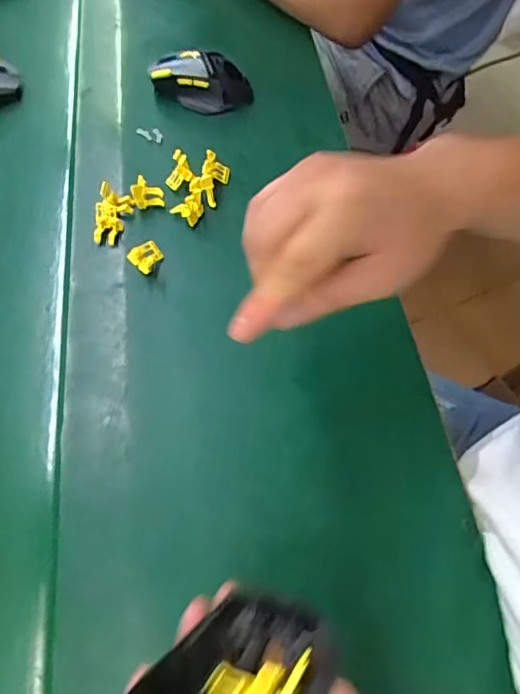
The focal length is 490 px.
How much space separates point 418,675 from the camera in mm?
315

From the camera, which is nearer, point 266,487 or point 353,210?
point 353,210

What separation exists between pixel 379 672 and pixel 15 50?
879mm

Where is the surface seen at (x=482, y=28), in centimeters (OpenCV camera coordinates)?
(31.4, -45.0, 68.9)

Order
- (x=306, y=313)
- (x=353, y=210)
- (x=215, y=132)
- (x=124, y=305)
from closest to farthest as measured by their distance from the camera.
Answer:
(x=353, y=210)
(x=306, y=313)
(x=124, y=305)
(x=215, y=132)

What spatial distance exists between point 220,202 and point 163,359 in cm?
18.2

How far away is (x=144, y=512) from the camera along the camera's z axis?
0.351 meters

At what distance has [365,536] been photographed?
0.361 m

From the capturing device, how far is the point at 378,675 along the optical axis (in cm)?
31.0

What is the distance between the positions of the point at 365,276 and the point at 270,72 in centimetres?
46.9

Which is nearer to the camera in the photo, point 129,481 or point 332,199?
point 332,199

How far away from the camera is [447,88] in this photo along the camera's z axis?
79.2cm

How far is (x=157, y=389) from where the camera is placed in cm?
39.1

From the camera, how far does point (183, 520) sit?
352 millimetres

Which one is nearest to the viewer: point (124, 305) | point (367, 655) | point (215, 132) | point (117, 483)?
point (367, 655)

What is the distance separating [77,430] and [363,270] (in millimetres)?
242

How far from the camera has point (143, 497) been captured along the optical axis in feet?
1.161

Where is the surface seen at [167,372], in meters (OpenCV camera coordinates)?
(-0.076, 0.021, 0.401)

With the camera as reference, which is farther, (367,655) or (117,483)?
(117,483)

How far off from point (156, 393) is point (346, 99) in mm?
619

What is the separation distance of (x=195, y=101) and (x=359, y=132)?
0.374 metres

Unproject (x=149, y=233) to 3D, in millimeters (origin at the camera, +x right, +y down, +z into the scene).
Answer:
(-105, -108, 464)

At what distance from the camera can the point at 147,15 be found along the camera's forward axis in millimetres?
677
